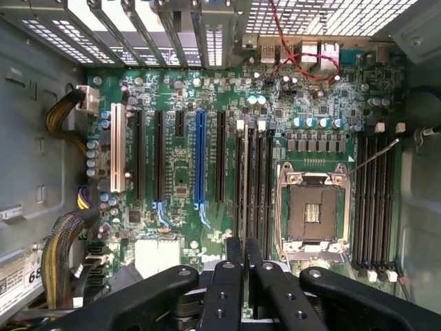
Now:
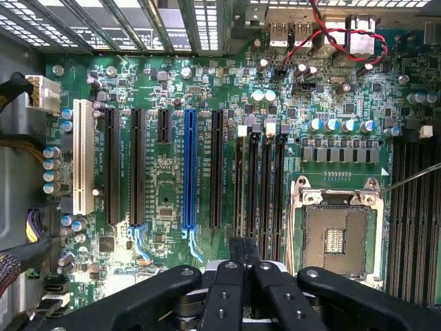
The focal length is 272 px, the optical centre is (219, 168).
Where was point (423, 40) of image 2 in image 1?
[375, 59]
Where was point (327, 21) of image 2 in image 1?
[303, 45]
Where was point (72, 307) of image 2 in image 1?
[107, 266]
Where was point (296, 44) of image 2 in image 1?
[281, 61]
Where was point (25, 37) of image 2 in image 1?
[76, 56]
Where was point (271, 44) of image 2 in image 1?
[262, 61]
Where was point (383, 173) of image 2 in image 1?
[350, 160]
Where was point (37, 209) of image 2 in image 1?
[85, 186]
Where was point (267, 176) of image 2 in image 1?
[260, 162]
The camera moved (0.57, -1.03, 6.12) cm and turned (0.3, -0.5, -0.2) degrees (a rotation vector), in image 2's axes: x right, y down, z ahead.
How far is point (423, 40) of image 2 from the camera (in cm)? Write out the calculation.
Match in image 1: (375, 59)
Lens distortion: small
With the camera's turn undone = (375, 59) rotated by (-0.3, 0.5, 0.2) degrees = (378, 61)
Shift in x = 378 − 423 = -45 px
Pixels from centre = 378 − 219 = 159 px
Depth = (focal length × move right − pixels from centre × move ahead) ÷ shift = (272 × 0.57 − 159 × 6.12) ÷ (-45) = (155.04 − 973.08) ÷ (-45) = -818.04 ÷ (-45) = 18.2 cm
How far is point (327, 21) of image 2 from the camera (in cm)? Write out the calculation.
Match in image 1: (303, 45)
Lens distortion: small
With the camera's turn undone = (303, 45) rotated by (-0.3, 0.5, 0.2) degrees = (306, 47)
Shift in y = 47 − 21 = 26 px
Pixels from centre = 47 − 168 = -121 px
Depth = (focal length × move down − pixels from centre × move ahead) ÷ shift = (272 × (-1.03) − (-121) × 6.12) ÷ 26 = (-280.16 − (-740.52)) ÷ 26 = 460.36 ÷ 26 = 17.7 cm
